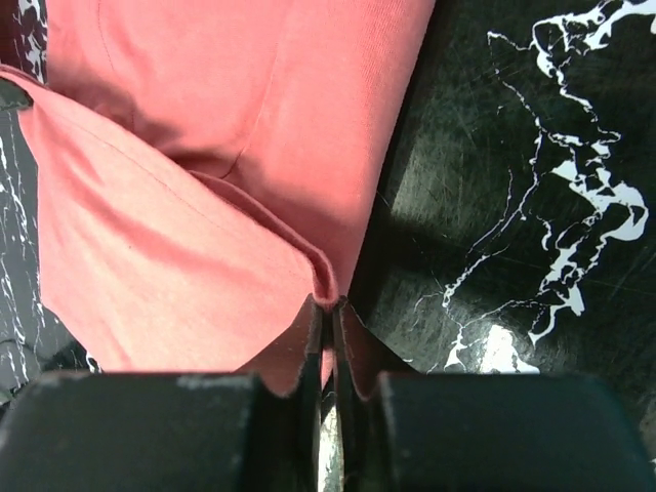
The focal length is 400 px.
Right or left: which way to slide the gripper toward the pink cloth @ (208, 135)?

Confirmed: left.

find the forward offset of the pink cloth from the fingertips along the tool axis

82 millimeters along the approach axis.

